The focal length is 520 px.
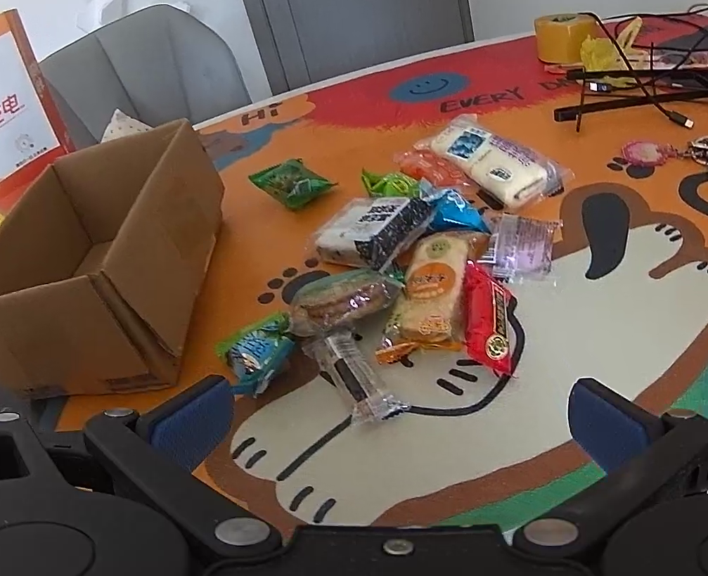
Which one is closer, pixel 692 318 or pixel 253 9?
pixel 692 318

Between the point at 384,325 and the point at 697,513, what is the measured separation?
0.870ft

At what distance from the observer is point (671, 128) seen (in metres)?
0.401

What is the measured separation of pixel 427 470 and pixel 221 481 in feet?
0.358

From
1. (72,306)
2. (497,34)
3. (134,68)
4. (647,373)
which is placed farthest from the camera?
(497,34)

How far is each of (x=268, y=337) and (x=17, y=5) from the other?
2.151 meters

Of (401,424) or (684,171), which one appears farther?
(684,171)

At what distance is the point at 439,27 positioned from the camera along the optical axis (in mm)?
1973

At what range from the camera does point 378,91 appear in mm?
613

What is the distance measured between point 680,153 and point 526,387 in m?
0.265

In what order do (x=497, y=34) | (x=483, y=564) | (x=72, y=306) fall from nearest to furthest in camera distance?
1. (x=483, y=564)
2. (x=72, y=306)
3. (x=497, y=34)

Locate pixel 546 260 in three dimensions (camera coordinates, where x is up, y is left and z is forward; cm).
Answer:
(1.6, -11.6, 30.2)

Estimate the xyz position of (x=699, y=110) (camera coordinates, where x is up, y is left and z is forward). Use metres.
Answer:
(0.170, -0.336, 0.411)

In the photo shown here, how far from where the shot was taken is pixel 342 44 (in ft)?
6.442

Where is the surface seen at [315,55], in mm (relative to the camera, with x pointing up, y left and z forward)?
(933, 169, 1972)

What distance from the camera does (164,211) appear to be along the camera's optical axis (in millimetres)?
332

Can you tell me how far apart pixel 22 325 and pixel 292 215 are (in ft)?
0.784

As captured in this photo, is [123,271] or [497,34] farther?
[497,34]

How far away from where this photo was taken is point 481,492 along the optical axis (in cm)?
22.4

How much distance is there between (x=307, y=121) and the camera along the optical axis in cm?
59.2

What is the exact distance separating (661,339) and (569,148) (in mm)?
221

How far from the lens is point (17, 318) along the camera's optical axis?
275 mm

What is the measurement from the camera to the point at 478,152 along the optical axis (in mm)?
391
